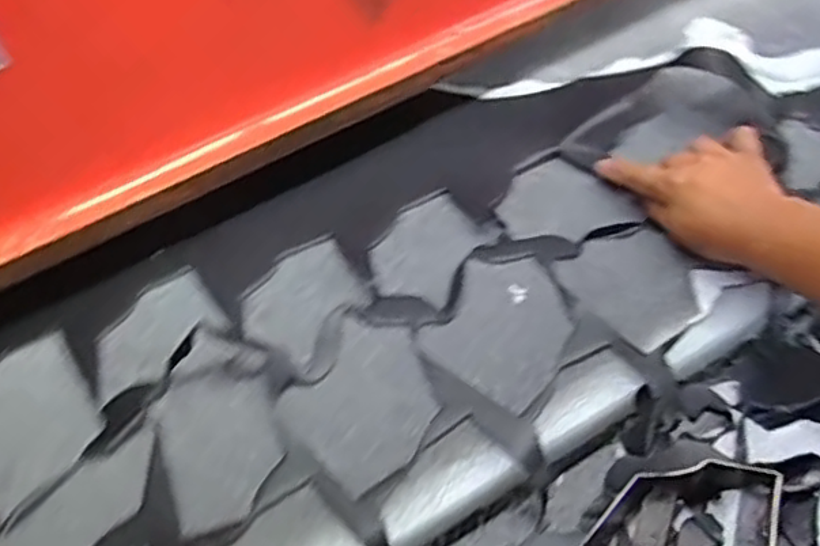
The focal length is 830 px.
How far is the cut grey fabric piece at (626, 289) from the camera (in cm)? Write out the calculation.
Edge pixels: (584, 243), (664, 343)
Actual span ≈ 10.0 cm
Span in pixels = √((664 − 584)² + (343 − 243)²) = 128 px
Depth = focal length × actual span / span in pixels = 830 × 10.0 / 128 = 64.8 cm
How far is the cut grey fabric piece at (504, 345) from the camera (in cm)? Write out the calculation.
Edge pixels: (536, 261), (457, 376)
Actual span ≈ 10.5 cm
Span in pixels = √((536 − 457)² + (376 − 261)²) = 140 px
Depth = focal length × actual span / span in pixels = 830 × 10.5 / 140 = 62.2 cm
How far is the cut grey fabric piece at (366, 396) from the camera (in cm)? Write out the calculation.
Edge pixels: (299, 439), (408, 331)
Actual span ≈ 11.0 cm
Span in pixels = √((408 − 299)² + (439 − 331)²) = 153 px
Depth = focal length × actual span / span in pixels = 830 × 11.0 / 153 = 59.7 cm
